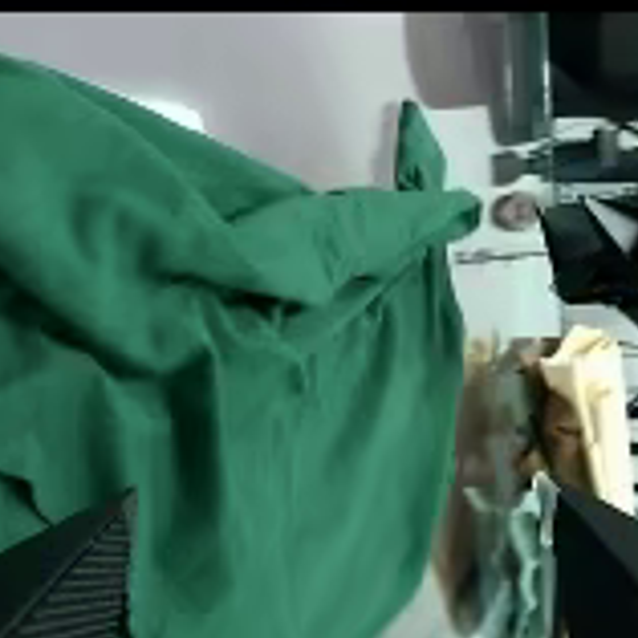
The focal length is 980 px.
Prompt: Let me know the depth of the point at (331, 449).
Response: 23.1 inches

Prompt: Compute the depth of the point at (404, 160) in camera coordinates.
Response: 28.3 inches

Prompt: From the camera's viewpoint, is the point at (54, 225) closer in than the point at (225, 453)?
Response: yes

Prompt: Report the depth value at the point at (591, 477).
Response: 37.4 inches

